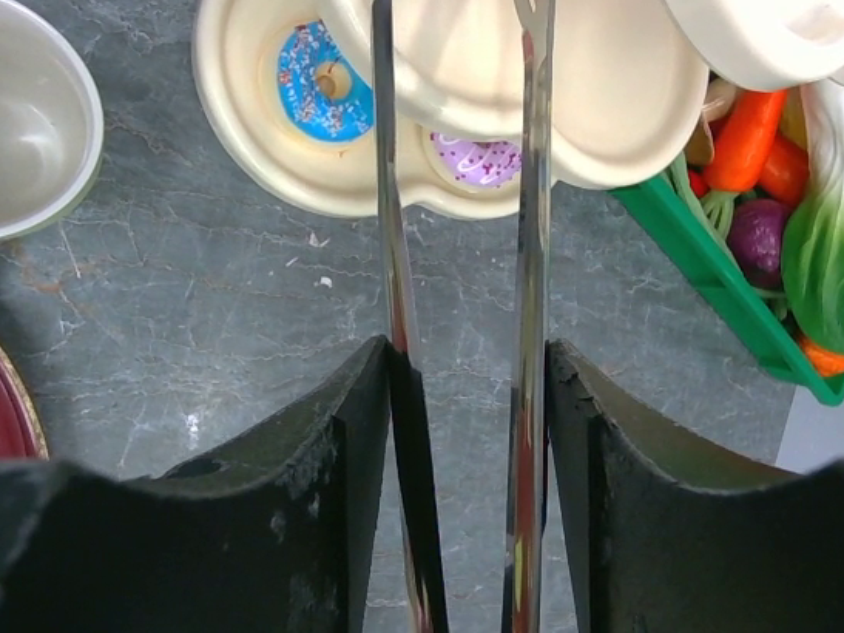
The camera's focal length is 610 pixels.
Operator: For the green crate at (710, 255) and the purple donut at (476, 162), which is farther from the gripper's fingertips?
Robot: the green crate
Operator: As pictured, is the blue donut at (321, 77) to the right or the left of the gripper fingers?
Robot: left
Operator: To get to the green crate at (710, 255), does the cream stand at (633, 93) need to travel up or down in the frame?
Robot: down
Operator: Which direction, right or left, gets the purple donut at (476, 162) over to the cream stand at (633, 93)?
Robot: right
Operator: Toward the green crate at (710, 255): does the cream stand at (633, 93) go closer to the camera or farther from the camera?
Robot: farther
